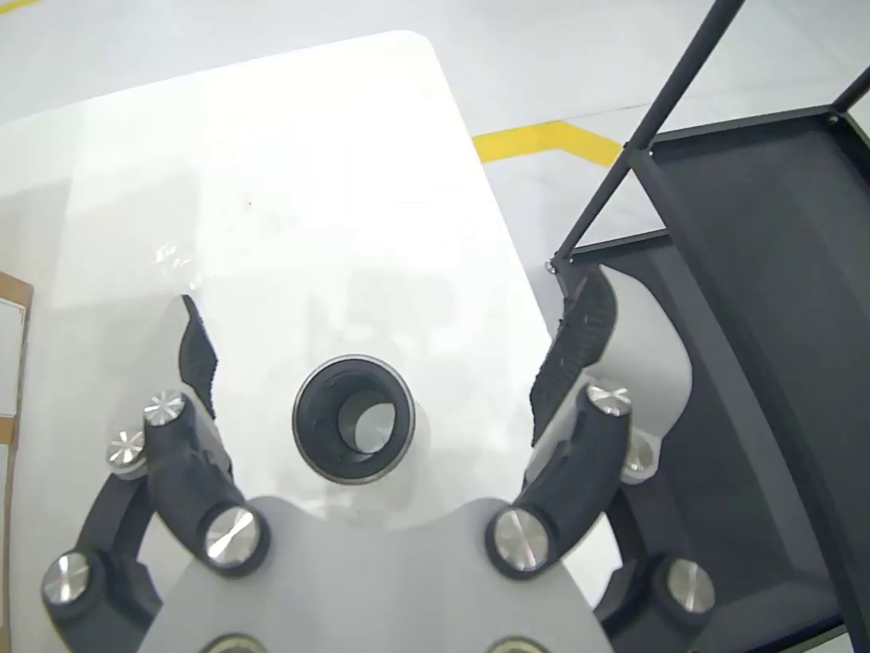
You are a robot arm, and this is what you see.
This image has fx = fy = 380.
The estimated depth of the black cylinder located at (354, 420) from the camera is 21 cm.
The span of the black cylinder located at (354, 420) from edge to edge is 5 cm.
